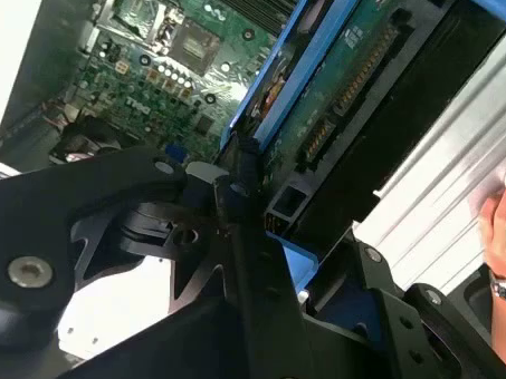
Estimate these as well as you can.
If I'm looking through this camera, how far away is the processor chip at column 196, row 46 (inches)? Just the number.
16.9
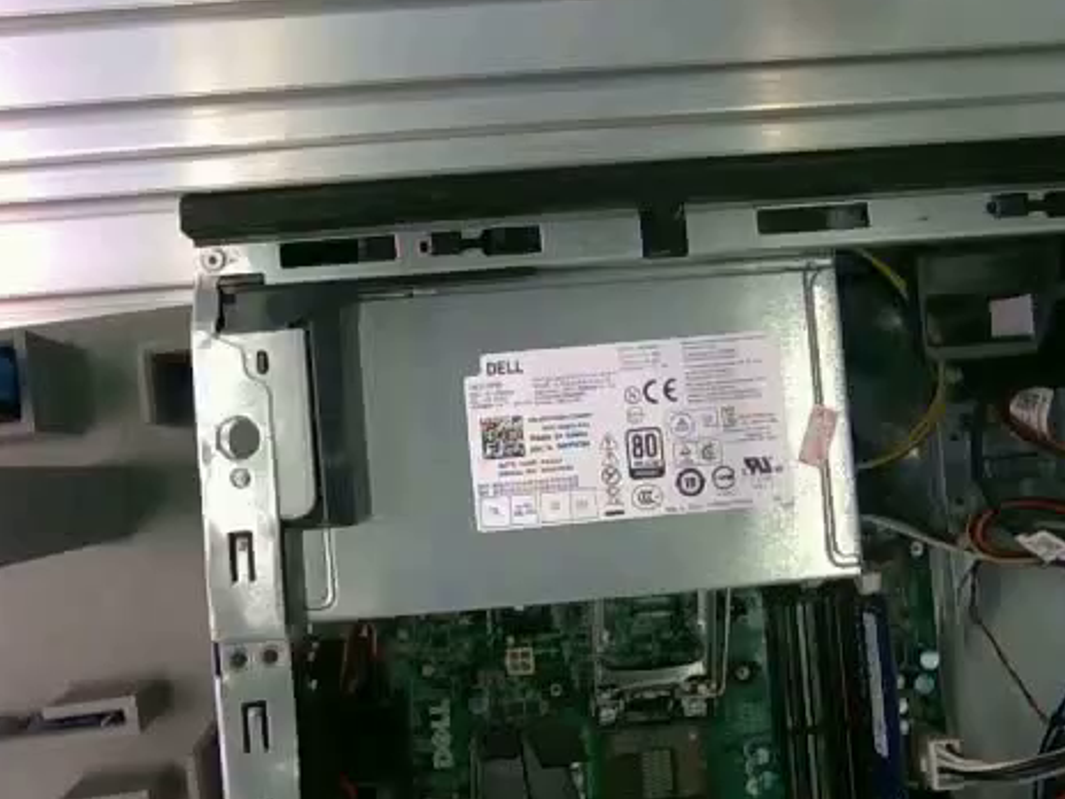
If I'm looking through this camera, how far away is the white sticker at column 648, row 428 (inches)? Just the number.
8.7
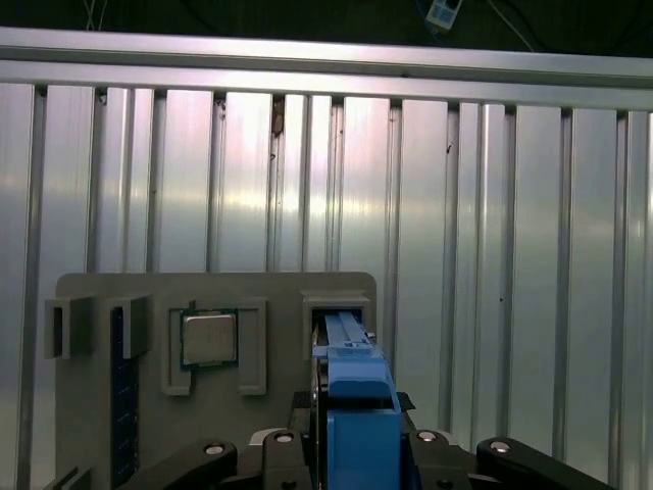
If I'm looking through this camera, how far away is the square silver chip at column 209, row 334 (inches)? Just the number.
9.9
